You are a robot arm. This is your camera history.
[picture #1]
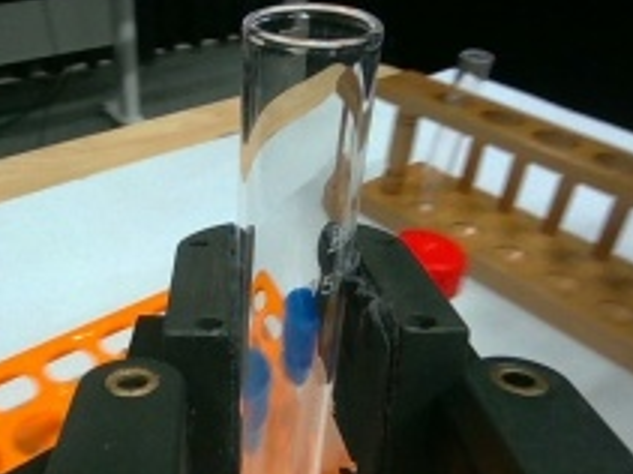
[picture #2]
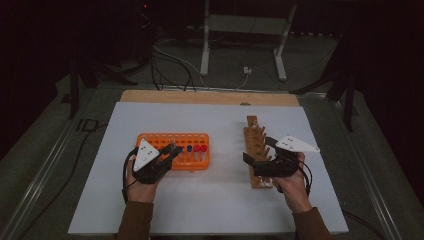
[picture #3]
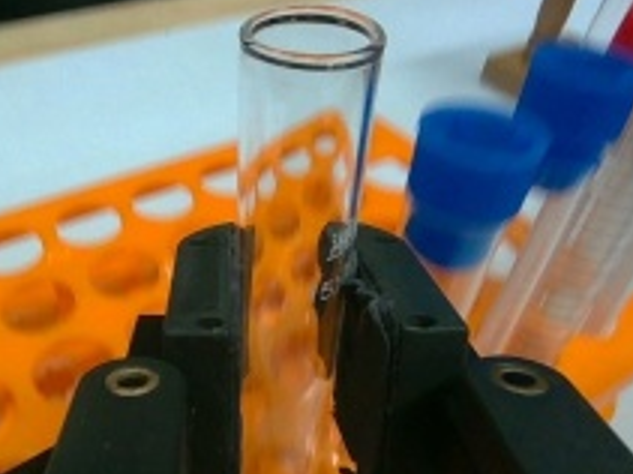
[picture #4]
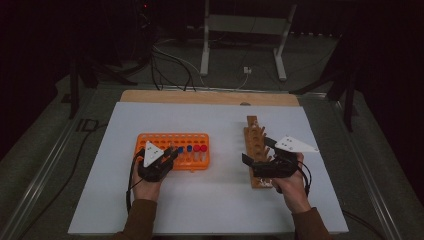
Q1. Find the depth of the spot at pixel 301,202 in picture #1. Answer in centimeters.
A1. around 6.8 centimeters

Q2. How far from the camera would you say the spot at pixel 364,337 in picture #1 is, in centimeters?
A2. around 7.3 centimeters

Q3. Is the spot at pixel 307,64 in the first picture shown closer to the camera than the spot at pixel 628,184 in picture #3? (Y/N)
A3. Y

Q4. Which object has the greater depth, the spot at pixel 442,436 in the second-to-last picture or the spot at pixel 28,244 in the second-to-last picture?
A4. the spot at pixel 28,244 in the second-to-last picture

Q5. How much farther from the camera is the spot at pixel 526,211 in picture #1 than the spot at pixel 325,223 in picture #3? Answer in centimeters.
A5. 34.6 centimeters

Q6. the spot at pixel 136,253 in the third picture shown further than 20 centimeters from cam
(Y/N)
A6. N

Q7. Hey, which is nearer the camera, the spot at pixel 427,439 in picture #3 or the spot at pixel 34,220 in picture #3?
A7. the spot at pixel 427,439 in picture #3

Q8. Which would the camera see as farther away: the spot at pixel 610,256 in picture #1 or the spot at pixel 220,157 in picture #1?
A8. the spot at pixel 220,157 in picture #1

